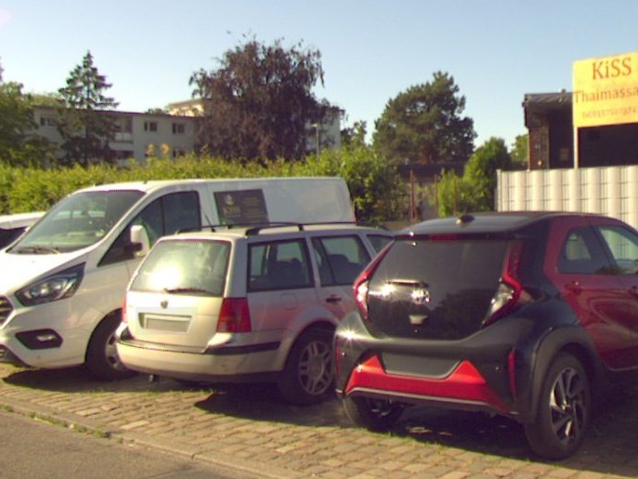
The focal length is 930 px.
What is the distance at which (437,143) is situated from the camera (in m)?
77.8

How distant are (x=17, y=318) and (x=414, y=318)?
14.7 ft

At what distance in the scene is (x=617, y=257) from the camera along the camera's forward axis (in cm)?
654

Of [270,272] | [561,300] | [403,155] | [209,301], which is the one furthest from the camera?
[403,155]

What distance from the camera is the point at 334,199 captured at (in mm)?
11731

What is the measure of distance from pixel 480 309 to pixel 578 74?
7.72 metres

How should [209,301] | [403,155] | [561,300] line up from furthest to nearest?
1. [403,155]
2. [209,301]
3. [561,300]

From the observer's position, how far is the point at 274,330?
739cm

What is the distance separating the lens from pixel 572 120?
494 inches

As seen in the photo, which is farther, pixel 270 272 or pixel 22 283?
pixel 22 283

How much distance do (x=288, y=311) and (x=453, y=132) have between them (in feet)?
225

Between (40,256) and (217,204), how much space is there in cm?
197

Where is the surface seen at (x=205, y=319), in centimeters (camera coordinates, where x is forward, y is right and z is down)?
(730, -87, 60)

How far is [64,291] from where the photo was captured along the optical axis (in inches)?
356

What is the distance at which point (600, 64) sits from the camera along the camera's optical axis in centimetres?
1228

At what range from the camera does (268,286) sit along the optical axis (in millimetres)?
7379

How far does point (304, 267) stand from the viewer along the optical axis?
25.5 feet

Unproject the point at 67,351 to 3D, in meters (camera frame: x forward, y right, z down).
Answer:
(8.89, -2.34, 1.01)

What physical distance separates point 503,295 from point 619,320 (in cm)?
107

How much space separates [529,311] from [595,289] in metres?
0.84

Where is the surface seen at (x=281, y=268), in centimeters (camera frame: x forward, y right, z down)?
(796, -30, 23)

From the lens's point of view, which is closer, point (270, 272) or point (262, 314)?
point (262, 314)
